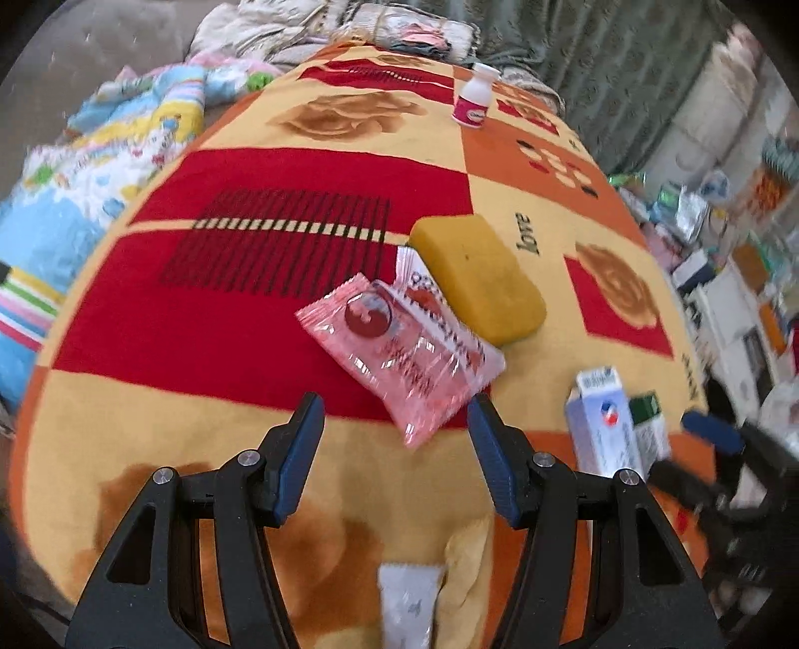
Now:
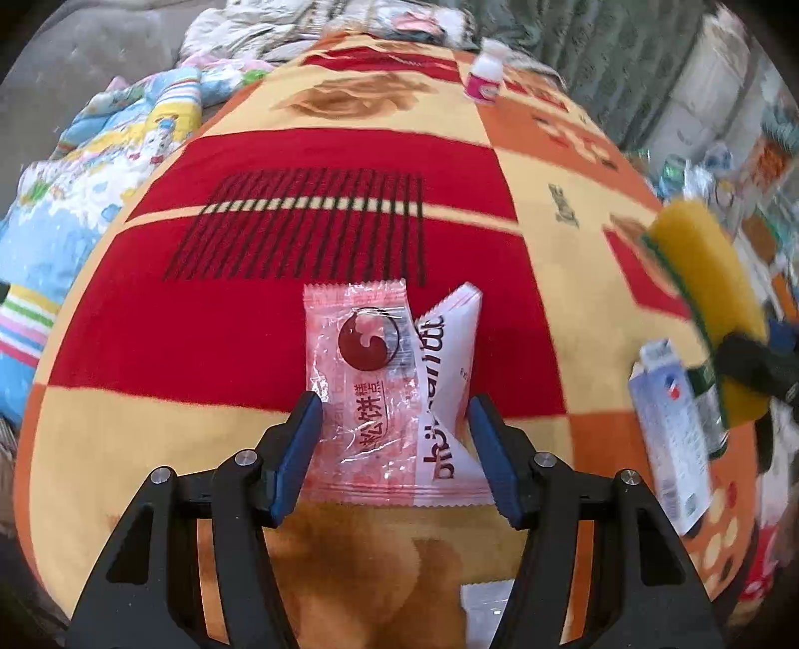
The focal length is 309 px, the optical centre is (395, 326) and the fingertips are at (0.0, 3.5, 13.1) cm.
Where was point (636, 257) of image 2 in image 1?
[597, 285]
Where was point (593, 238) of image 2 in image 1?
[553, 266]
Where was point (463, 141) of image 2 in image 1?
[439, 167]
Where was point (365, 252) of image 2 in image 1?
[329, 274]
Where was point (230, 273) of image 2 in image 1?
[216, 285]
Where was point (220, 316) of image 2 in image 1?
[206, 322]
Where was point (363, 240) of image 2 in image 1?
[328, 264]
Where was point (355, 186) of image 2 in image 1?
[329, 211]
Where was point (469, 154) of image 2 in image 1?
[442, 180]
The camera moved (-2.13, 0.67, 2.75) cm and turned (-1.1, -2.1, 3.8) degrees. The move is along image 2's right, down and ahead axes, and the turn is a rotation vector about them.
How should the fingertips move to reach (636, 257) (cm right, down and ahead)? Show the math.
Same point in image 1: (597, 285)
Lens distortion: too large to triangulate
Estimated depth ≈ 21.9 cm
Right of the camera ≈ 22.7 cm
Down from the camera ≈ -6.5 cm
From the fingertips = (right, down, depth) − fingertips = (22.7, -6.5, 21.9) − (0.0, 3.5, 13.1) = (22.7, -10.0, 8.8) cm
Between the fingers? no
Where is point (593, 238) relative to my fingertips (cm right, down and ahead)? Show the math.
Same point in image 1: (553, 266)
Lens distortion: too large to triangulate
Estimated depth ≈ 21.6 cm
Right of the camera ≈ 16.9 cm
Down from the camera ≈ -7.5 cm
From the fingertips = (right, down, depth) − fingertips = (16.9, -7.5, 21.6) − (0.0, 3.5, 13.1) = (16.9, -11.0, 8.5) cm
Between the fingers? no
